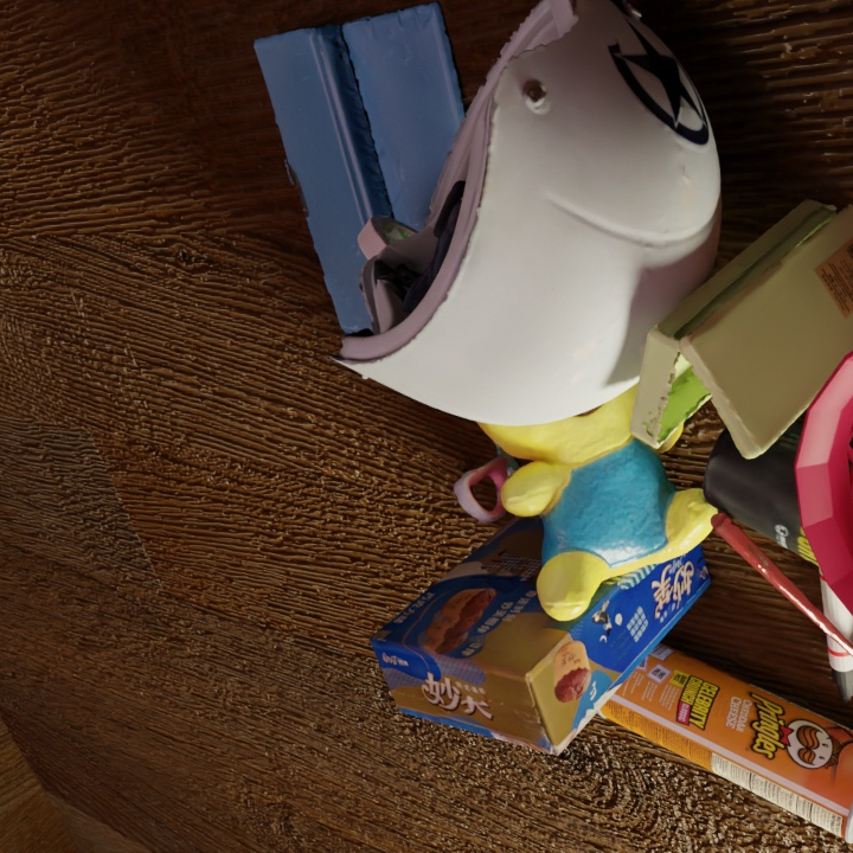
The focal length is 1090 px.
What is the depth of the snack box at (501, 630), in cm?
79.1
